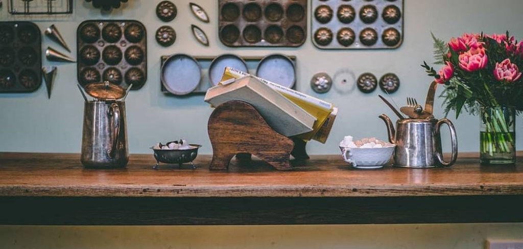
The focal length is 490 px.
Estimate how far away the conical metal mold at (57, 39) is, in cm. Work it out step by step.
Edge pixels: (52, 24), (70, 52)
Real size ≈ 22.3 cm
Size in pixels = sqrt((70 - 52)^2 + (52 - 24)^2) = 33 px
Depth = focal length * real size / size in pixels = 490 * 22.3 / 33 = 331.1 cm
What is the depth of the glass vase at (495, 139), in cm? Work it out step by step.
Edge pixels: (497, 106), (497, 164)
Real size ≈ 20.1 cm
Size in pixels = 164 - 106 = 58 px
Depth = focal length * real size / size in pixels = 490 * 20.1 / 58 = 169.8 cm
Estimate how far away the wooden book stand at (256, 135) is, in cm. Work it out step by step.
Edge pixels: (210, 142), (294, 142)
Real size ≈ 26.4 cm
Size in pixels = 294 - 210 = 84 px
Depth = focal length * real size / size in pixels = 490 * 26.4 / 84 = 154.0 cm
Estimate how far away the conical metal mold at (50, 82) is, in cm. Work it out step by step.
Edge pixels: (46, 67), (48, 98)
Real size ≈ 20.9 cm
Size in pixels = sqrt((48 - 46)^2 + (98 - 67)^2) = 31 px
Depth = focal length * real size / size in pixels = 490 * 20.9 / 31 = 330.4 cm
